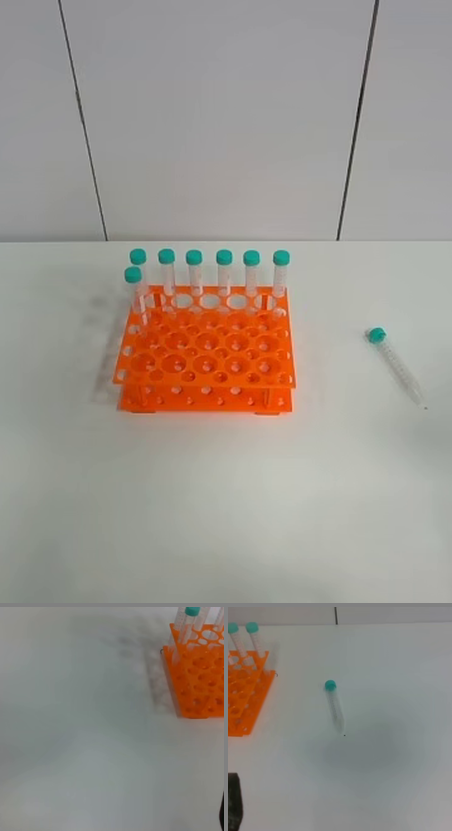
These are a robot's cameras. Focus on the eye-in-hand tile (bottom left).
- How far must I push the gripper forward so the fingertips line up with the rack at (212, 681)? Report lengths in meters.
- 0.322 m
- From the jaws, how far left or right is the rack at (212, 681)? Report lengths in meters.
- Right by 0.159 m
